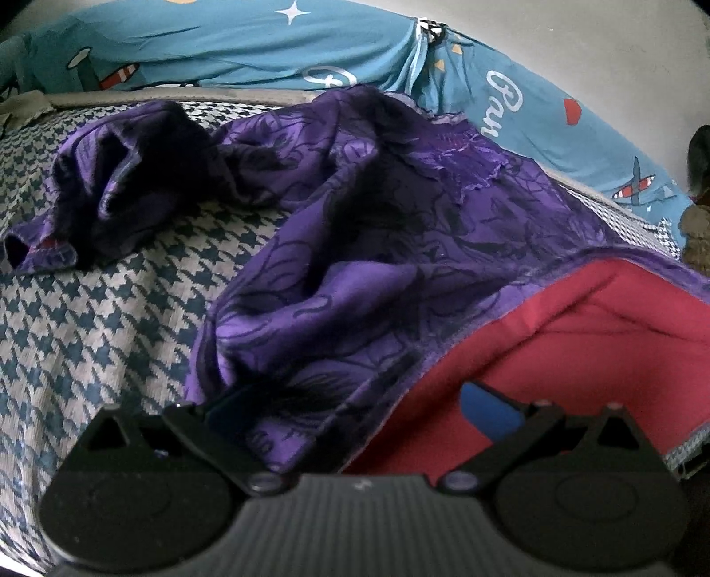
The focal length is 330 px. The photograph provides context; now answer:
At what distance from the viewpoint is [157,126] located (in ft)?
0.489

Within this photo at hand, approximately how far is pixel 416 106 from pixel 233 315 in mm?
403

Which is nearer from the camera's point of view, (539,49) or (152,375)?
(152,375)

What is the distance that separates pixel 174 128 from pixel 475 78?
1.531 ft

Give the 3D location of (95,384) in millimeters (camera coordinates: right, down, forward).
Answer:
(-137, 41, 125)

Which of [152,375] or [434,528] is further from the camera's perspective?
[152,375]

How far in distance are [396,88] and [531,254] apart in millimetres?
312

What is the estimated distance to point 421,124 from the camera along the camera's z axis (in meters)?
0.398

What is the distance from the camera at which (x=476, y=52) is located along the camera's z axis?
1.291 feet

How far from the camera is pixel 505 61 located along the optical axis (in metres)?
0.410

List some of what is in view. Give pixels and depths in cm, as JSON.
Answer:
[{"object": "houndstooth bed cover", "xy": [111, 310], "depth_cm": 15.2}, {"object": "purple patterned garment", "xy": [376, 230], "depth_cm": 25.5}]

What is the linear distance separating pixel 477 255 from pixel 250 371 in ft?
0.698

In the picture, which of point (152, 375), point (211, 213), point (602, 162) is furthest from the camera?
point (602, 162)

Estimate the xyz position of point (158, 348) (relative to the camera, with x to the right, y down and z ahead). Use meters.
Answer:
(-0.110, 0.023, 0.153)

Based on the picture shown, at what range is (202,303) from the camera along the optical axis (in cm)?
18.0

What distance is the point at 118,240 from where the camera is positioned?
0.548ft

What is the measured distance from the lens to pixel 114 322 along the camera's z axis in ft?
0.482

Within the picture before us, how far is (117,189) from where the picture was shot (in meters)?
0.148
